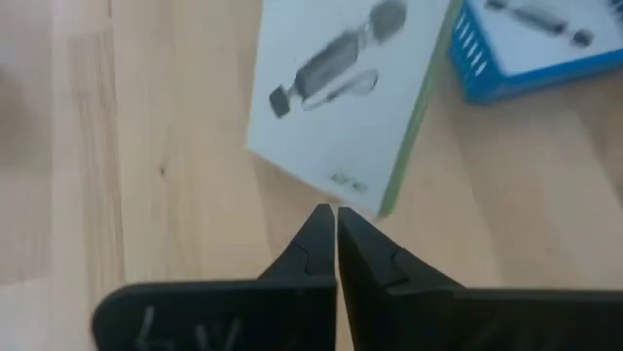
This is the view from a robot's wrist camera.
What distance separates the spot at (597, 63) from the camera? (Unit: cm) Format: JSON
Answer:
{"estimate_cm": 21.1}
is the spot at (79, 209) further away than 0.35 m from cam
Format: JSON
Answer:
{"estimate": false}
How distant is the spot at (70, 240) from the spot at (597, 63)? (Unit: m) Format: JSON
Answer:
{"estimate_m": 0.370}
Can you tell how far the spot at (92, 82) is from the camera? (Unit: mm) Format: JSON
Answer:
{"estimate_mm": 235}
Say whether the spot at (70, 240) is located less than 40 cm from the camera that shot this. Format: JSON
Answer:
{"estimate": true}
